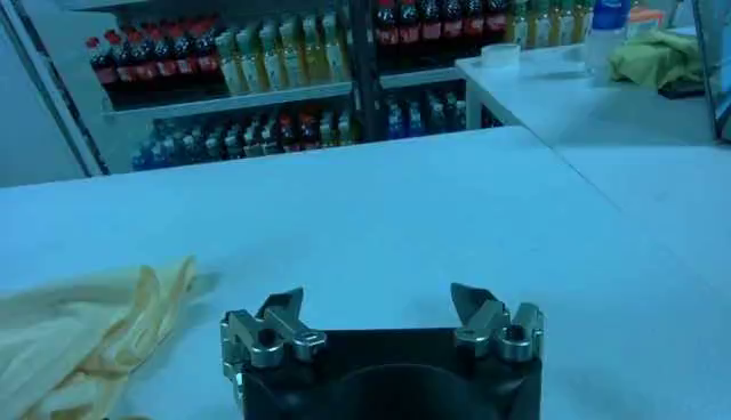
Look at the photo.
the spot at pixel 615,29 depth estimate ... 728 mm.
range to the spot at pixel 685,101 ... 624 mm.
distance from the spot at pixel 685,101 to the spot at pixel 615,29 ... 208 mm.
